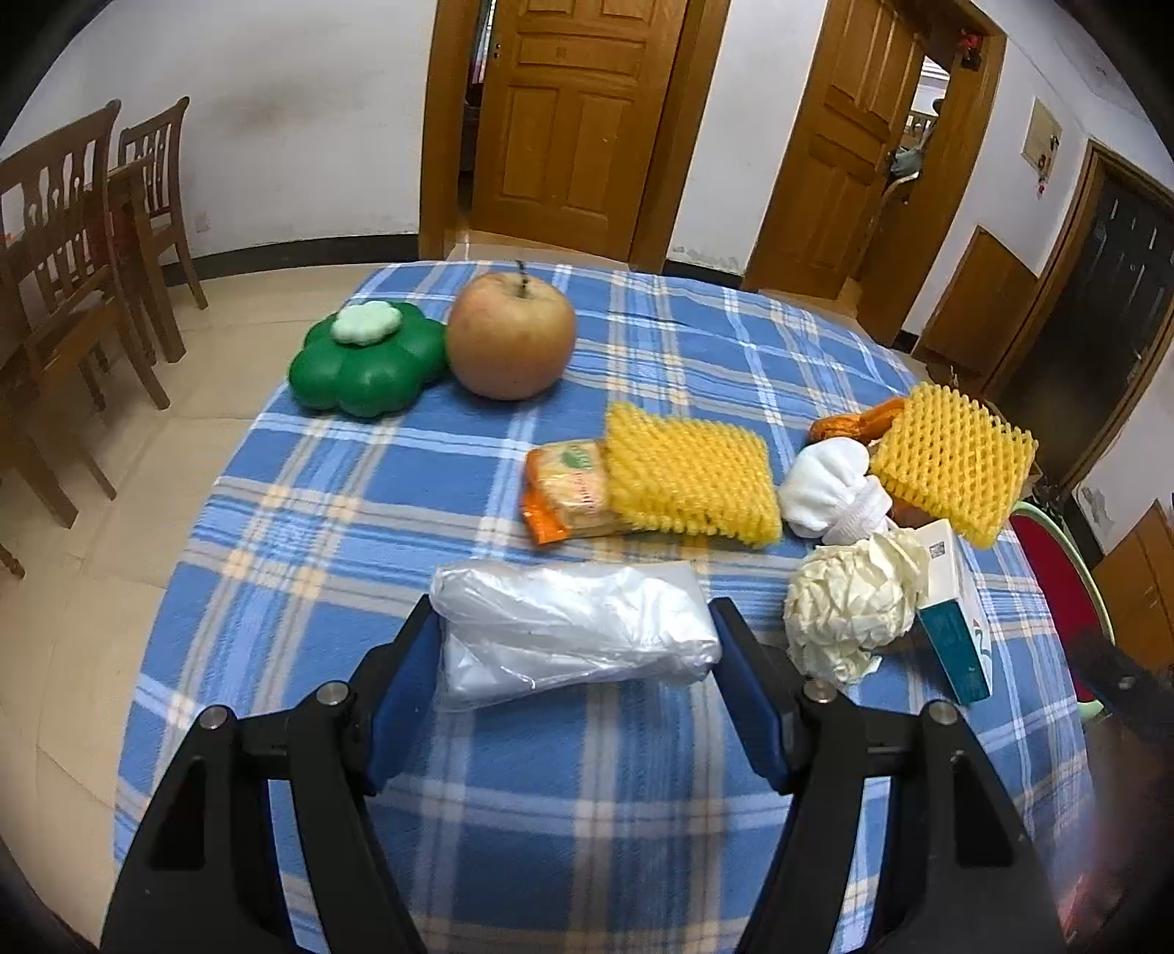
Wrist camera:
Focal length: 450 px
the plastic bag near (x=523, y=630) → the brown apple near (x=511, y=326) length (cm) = 14
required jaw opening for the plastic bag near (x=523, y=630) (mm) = 30
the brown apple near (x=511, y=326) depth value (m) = 0.20
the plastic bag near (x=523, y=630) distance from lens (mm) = 102
